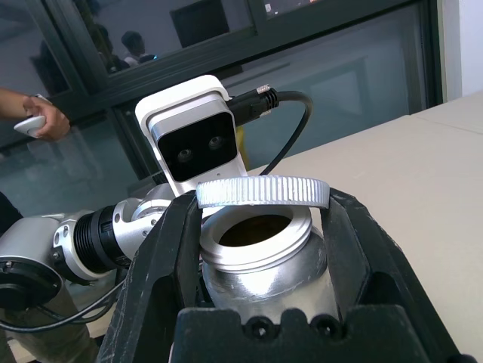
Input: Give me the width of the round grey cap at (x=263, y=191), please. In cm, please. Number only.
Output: 1.1
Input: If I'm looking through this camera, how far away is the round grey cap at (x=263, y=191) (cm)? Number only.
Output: 11.5
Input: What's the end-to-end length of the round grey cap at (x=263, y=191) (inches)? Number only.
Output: 2.1
